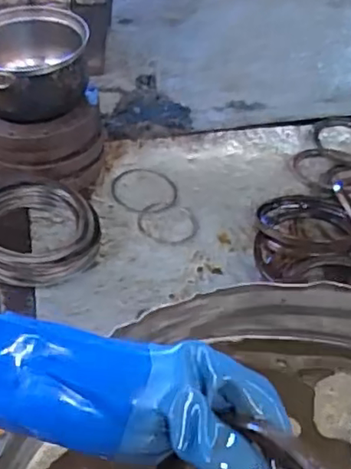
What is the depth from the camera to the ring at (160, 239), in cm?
110.3
